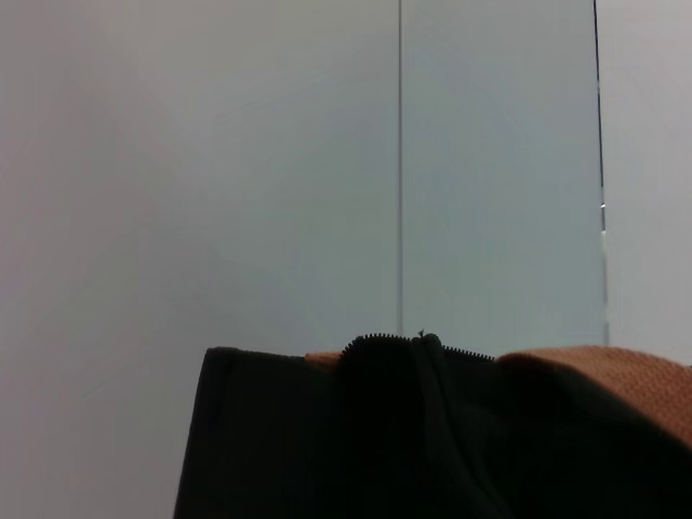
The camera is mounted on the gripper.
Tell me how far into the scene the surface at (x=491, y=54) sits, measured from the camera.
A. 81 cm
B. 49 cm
A

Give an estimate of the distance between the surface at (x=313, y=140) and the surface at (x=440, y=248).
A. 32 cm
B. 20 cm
B

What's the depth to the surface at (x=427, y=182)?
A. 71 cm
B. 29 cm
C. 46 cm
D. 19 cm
A

